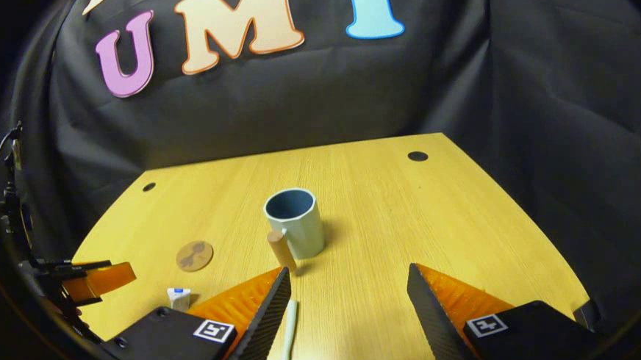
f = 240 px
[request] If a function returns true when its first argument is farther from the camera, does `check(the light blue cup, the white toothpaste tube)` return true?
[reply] Yes.
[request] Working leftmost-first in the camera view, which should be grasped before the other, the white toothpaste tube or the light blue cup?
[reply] The white toothpaste tube.
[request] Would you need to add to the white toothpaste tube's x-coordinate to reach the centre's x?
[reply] Yes.
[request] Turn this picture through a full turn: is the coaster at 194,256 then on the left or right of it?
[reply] Left.
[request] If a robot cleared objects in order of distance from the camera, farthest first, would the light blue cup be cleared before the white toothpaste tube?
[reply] Yes.
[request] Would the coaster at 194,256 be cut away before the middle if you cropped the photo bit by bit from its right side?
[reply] No.
